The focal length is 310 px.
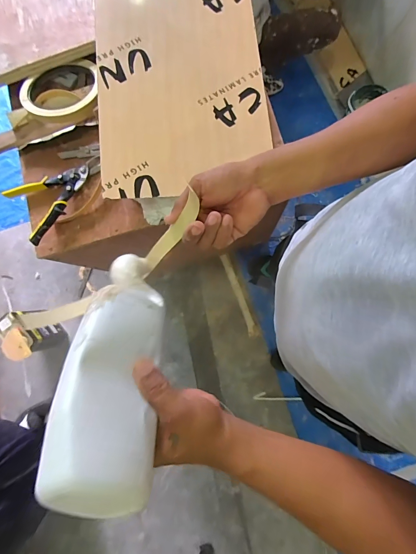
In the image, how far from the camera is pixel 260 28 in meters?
1.27

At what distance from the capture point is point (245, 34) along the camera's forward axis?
66.8 cm

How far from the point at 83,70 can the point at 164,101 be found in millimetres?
249

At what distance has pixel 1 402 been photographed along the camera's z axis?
142.3 cm

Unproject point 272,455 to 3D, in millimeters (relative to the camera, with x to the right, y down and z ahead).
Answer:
(67, 180, 333)

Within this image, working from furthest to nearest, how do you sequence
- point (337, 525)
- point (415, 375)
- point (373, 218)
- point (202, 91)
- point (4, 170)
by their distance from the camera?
point (4, 170) → point (202, 91) → point (337, 525) → point (373, 218) → point (415, 375)

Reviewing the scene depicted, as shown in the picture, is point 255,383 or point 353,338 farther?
point 255,383

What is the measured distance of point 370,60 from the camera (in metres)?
1.35

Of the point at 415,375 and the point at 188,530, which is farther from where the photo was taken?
the point at 188,530

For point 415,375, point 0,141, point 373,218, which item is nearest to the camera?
point 415,375

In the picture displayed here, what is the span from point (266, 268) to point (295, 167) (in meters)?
1.03

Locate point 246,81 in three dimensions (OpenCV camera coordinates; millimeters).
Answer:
(89, -451, 650)

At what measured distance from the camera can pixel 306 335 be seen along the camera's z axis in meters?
0.34

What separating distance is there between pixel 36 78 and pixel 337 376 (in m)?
0.86

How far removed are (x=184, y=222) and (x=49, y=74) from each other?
64.6 centimetres

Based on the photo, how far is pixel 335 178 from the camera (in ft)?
1.15

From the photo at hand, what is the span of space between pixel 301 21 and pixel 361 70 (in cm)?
48.9

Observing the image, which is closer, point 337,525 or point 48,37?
point 337,525

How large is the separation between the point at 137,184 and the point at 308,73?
1335 mm

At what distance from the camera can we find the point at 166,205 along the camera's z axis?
65.9 centimetres

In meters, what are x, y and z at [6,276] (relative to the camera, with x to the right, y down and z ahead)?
(-0.986, -0.017, 1.556)

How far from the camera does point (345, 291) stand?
0.28 meters

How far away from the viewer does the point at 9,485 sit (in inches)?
40.94
